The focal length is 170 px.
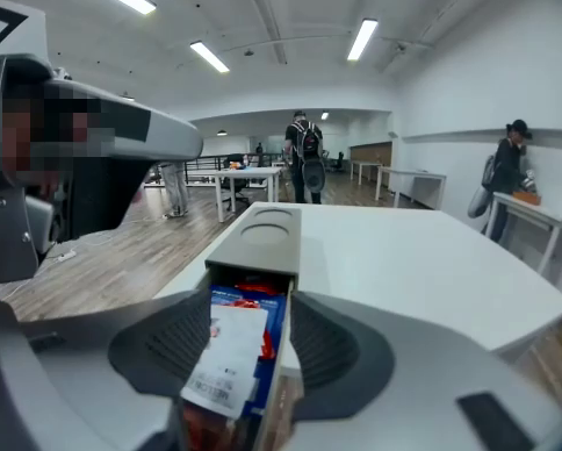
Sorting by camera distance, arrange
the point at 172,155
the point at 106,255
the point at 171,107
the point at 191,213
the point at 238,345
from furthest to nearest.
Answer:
the point at 171,107
the point at 191,213
the point at 106,255
the point at 238,345
the point at 172,155

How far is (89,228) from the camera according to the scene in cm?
7.6

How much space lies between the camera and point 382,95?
3337 mm

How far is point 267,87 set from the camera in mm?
3568

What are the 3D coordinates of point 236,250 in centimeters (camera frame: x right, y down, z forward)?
(-5.9, 3.4, 23.0)

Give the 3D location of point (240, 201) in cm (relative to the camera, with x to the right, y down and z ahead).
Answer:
(-76.5, -45.3, 327.4)

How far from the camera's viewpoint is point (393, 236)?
1.449 feet

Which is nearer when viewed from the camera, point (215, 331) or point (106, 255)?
point (215, 331)

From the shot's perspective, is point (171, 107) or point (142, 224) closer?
point (142, 224)

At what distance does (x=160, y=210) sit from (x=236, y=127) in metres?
3.74

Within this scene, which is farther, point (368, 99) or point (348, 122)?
point (348, 122)

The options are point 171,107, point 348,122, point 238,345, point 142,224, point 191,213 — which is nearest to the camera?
point 238,345

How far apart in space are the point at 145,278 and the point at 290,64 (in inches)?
198.14

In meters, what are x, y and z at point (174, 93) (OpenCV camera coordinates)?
(-2.997, -3.845, 3.649)

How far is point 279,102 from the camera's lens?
3.72m

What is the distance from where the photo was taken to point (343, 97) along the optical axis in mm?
3494

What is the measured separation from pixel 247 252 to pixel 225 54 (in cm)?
475.5

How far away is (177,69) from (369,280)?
562.6 cm

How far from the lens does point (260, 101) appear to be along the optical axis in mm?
3738

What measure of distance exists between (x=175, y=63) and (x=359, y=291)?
5378mm

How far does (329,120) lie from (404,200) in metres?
3.49

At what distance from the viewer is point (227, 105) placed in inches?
150.37

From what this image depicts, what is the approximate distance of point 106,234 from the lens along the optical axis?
69.65 inches
